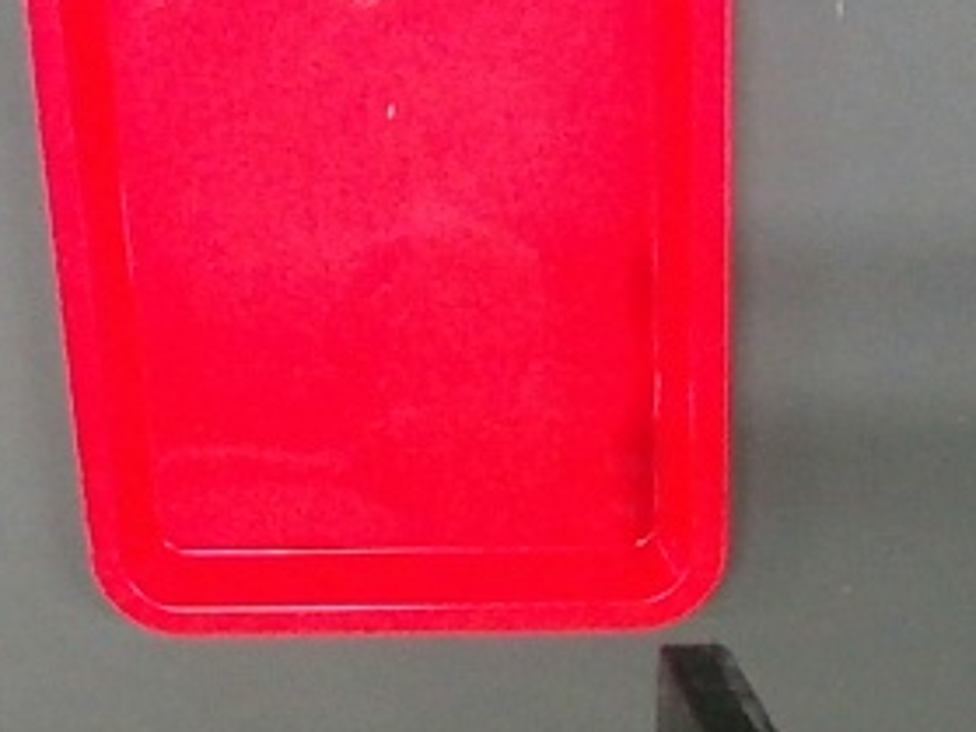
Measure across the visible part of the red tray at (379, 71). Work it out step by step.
Physical size: about 26.5 cm
Edge pixels: (54, 211), (725, 211)
Size in the image = 725 - 54 = 671 px
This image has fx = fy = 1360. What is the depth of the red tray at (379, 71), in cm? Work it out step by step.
Depth = focal length * physical size / size in the image = 1360 * 26.5 / 671 = 53.7 cm
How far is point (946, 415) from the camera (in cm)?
55.5
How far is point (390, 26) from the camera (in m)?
0.54
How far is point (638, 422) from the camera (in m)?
0.57
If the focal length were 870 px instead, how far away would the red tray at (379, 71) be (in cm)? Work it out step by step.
Depth = focal length * physical size / size in the image = 870 * 26.5 / 671 = 34.4 cm
